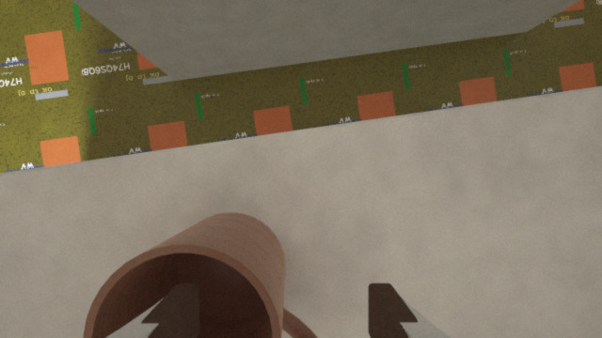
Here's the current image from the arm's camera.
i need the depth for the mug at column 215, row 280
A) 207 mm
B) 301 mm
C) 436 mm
A
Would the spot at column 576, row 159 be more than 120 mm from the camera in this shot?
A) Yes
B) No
A
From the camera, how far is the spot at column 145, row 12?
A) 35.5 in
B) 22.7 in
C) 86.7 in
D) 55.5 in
B
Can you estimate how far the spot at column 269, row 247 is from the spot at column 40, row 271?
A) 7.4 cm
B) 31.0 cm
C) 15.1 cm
C
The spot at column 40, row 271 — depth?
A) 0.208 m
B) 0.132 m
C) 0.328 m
A
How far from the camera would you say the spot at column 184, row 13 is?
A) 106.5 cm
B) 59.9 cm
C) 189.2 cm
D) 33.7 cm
B
